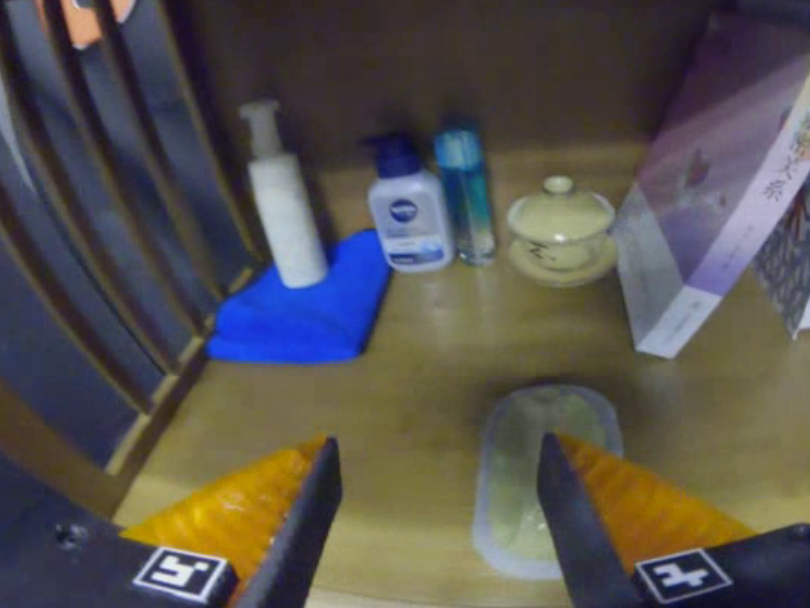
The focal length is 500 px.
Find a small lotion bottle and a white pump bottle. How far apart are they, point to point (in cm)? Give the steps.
Small lotion bottle: pixel (410, 218), depth ~ 39.1 cm
White pump bottle: pixel (284, 211), depth ~ 39.1 cm
Difference across the image ~ 10.5 cm
Depth difference = 39.1 - 39.1 = 0.0 cm
Total distance = sqrt(difference across the image**2 + depth difference**2) = sqrt(10.5**2 + 0.0**2) = 10.5 cm
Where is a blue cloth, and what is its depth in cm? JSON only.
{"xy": [307, 310], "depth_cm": 36.8}
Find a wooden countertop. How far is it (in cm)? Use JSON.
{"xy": [760, 410], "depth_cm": 24.0}
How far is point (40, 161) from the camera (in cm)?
21.4
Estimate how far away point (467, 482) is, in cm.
24.3
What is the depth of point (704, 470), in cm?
21.7
